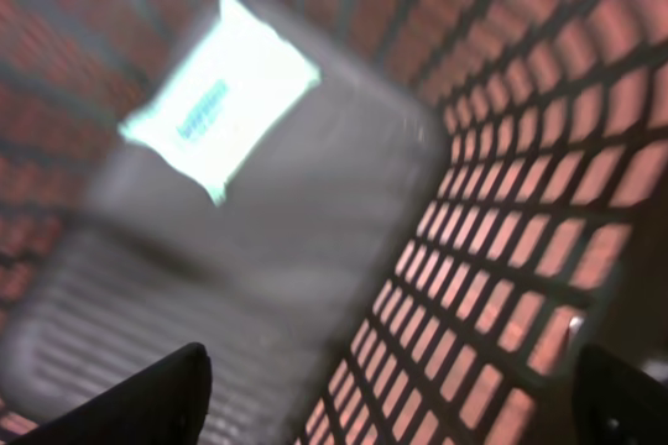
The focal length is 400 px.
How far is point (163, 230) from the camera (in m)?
0.311
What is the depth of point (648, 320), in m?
0.121
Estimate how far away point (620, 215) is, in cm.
15.0
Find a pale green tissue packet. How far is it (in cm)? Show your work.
Location: (244, 76)
Edge pixels: (170, 163), (276, 33)
Span in pixels = sqrt((276 - 170)^2 + (163 - 33)^2) = 168 px
True span ≈ 13.0 cm
Depth = focal length * true span / span in pixels = 400 * 13.0 / 168 = 31.0 cm
